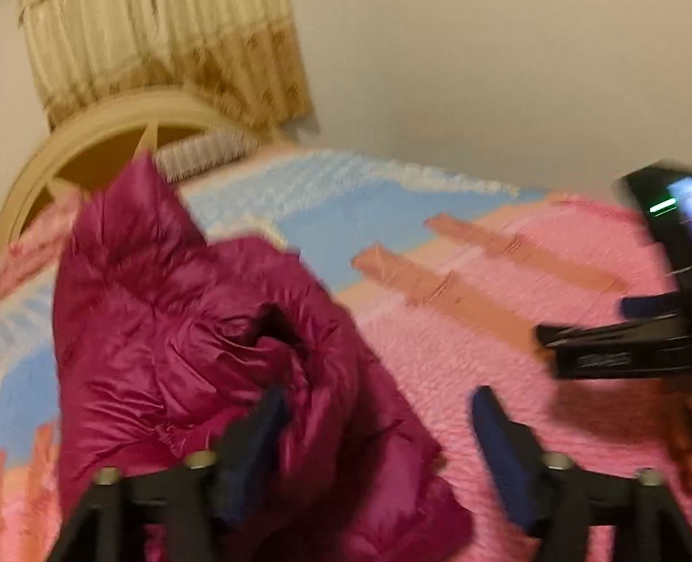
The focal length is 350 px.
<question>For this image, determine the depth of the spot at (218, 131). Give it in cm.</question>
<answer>136.6</answer>
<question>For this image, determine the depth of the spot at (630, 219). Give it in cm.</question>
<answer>36.4</answer>
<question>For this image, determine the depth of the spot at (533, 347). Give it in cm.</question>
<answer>22.2</answer>
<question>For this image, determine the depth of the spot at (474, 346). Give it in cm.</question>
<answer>23.9</answer>
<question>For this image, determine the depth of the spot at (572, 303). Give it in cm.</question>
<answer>25.0</answer>
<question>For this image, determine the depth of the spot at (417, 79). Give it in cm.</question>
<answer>152.5</answer>
